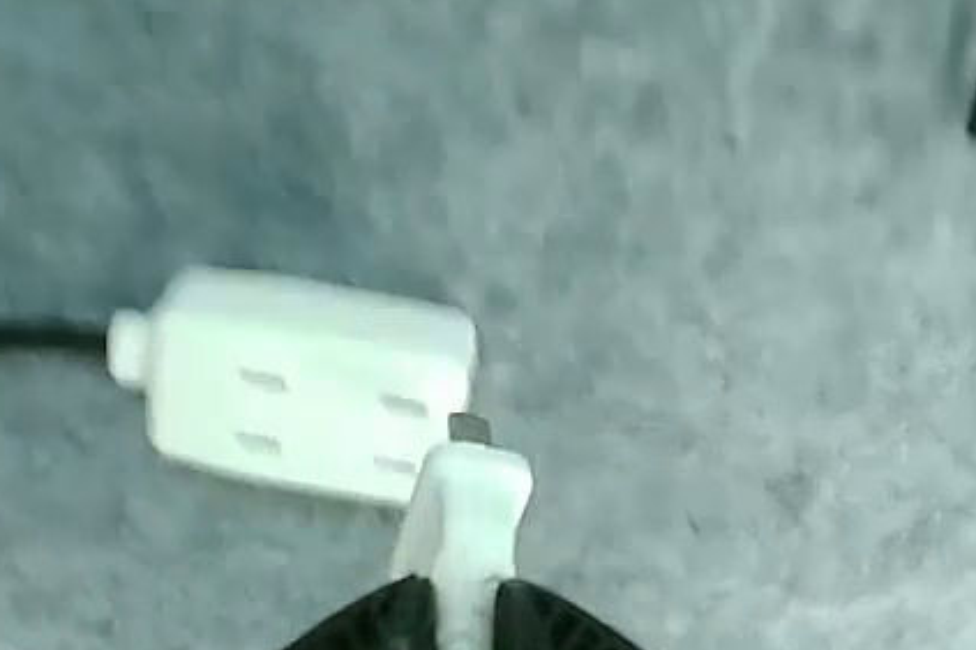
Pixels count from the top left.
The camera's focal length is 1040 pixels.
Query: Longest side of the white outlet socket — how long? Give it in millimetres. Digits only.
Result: 55
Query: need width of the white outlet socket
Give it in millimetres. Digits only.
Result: 33
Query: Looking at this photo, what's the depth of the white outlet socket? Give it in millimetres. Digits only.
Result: 160
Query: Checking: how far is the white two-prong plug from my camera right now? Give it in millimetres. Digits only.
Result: 139
